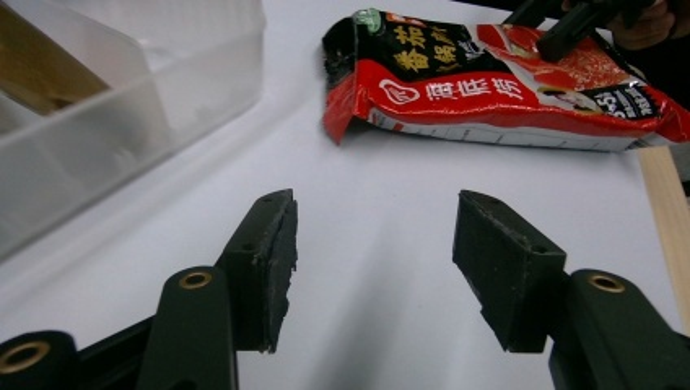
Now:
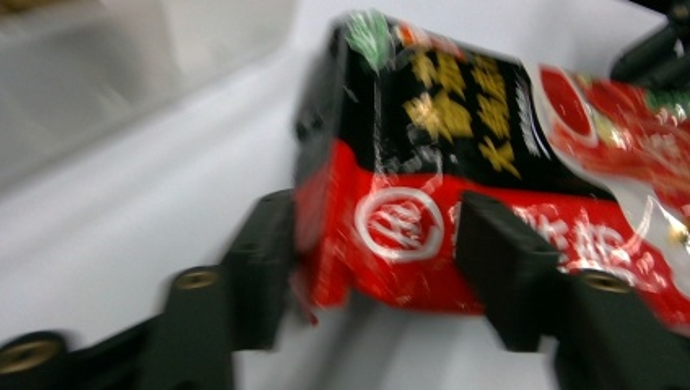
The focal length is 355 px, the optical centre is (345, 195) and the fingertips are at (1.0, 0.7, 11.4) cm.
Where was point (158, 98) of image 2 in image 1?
[161, 152]
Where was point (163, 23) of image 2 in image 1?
[157, 97]
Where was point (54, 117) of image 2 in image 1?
[84, 172]
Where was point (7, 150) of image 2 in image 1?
[52, 199]
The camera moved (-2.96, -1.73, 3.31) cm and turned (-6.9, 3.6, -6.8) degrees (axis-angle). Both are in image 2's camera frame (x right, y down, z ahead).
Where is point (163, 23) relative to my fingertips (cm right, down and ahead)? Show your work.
Match in image 1: (157, 97)
Lens distortion: small
Without the rotation = (157, 97) rotated by (6.9, -3.6, 6.8) degrees = (135, 19)
Parallax in x = 135 − 163 = -28 px
Pixels from centre = 135 − 345 = -210 px
Depth = (focal length × move right − pixels from centre × move ahead) / parallax = (355 × (-2.96) − (-210) × 3.31) / (-28) = (-1050.8 − (-695.1)) / (-28) = -355.7 / (-28) = 12.7 cm
Right of the camera = (x − centre x) × depth / focal length = (163 − 345) × 12.7 / 355 = -6.5 cm
Down from the camera = (y − centre y) × depth / focal length = (23 − 195) × 12.7 / 355 = -6.2 cm
From the fingertips = (right, down, depth) − fingertips = (-6.5, -6.2, 12.7) − (1.0, 0.7, 11.4) = (-7.5, -6.9, 1.3) cm
Between the fingers? no
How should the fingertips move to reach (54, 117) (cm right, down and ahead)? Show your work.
Match in image 1: (84, 172)
Lens distortion: small
Without the rotation = (84, 172) rotated by (6.9, -3.6, 6.8) degrees = (49, 92)
Parallax in y = 92 − 117 = -25 px
Pixels from centre = 92 − 195 = -103 px
Depth = (focal length × move down − pixels from centre × move ahead) / parallax = (355 × (-1.73) − (-103) × 3.31) / (-25) = (-614.15 − (-340.93)) / (-25) = -273.22 / (-25) = 10.9 cm
Right of the camera = (x − centre x) × depth / focal length = (54 − 345) × 10.9 / 355 = -8.9 cm
Down from the camera = (y − centre y) × depth / focal length = (117 − 195) × 10.9 / 355 = -2.4 cm
From the fingertips = (right, down, depth) − fingertips = (-8.9, -2.4, 10.9) − (1.0, 0.7, 11.4) = (-9.9, -3.1, -0.5) cm
Between the fingers? no
